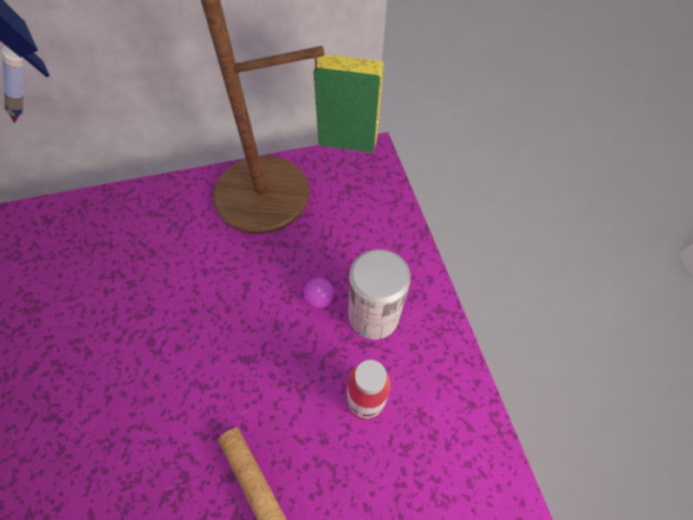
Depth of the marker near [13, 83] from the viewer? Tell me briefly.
Its depth is about 32.7 cm.

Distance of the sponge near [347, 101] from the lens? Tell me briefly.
It's 48.1 cm away.

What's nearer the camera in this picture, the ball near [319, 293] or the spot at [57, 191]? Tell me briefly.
That would be the ball near [319, 293].

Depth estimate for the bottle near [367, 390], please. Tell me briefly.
That's 40.4 cm.

